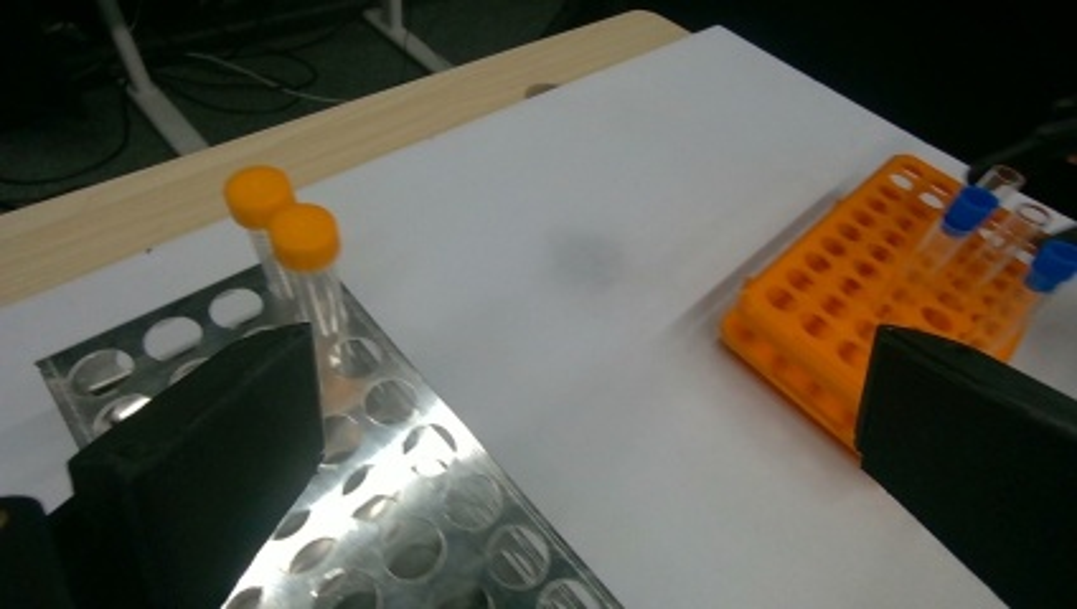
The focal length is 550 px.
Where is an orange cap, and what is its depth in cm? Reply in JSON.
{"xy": [260, 194], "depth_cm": 18.0}
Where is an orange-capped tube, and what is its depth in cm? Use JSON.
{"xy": [303, 234], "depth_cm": 17.3}
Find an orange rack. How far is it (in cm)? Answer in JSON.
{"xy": [798, 323], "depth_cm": 28.8}
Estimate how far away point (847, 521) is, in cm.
27.8
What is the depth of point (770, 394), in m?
0.32
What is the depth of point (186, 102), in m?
1.41
